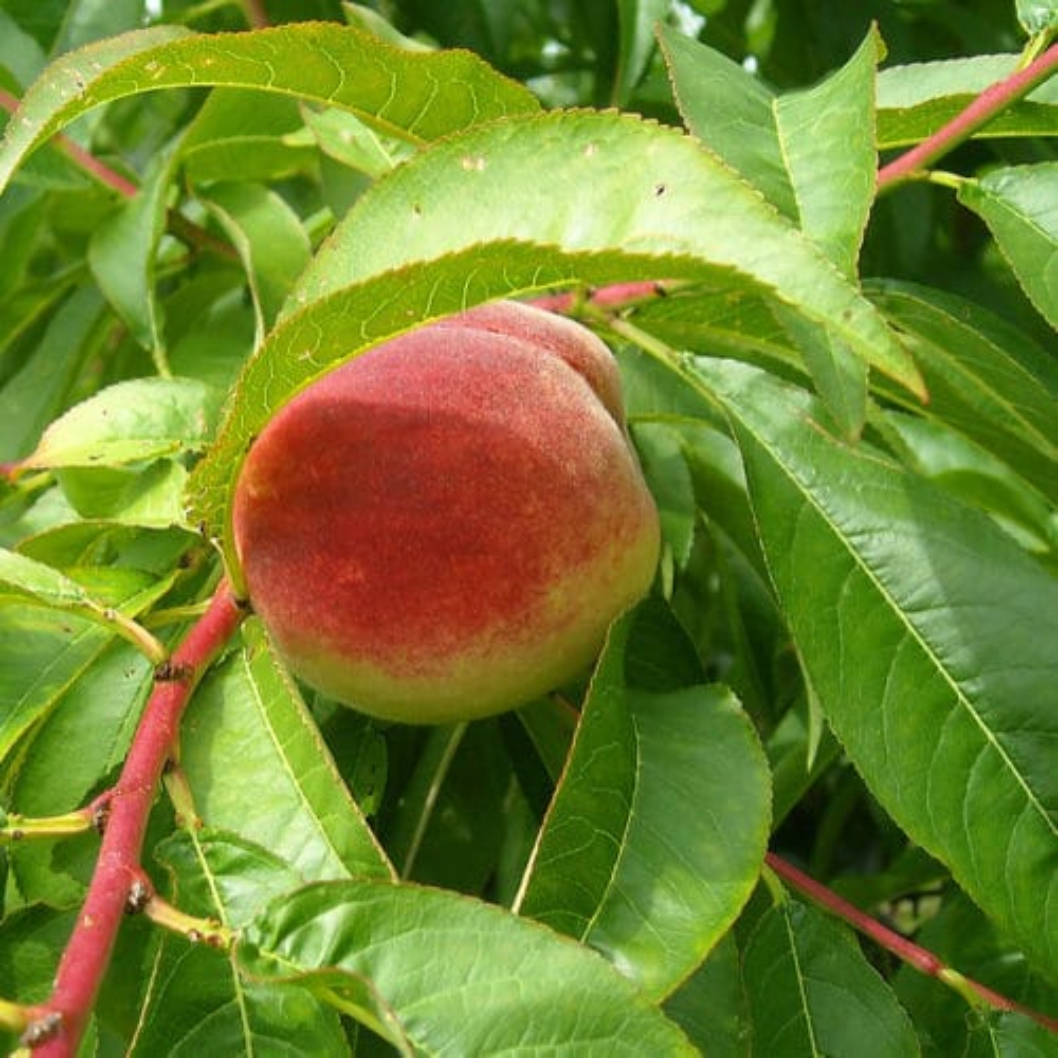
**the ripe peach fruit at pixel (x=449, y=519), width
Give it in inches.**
roughly 2.7 in

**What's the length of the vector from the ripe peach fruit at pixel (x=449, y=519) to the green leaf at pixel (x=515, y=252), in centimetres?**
Around 6.0 cm.

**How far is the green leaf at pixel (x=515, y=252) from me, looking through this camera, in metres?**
About 0.322 m.

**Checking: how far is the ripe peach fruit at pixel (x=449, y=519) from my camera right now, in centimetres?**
Somewhere near 37.0 cm.

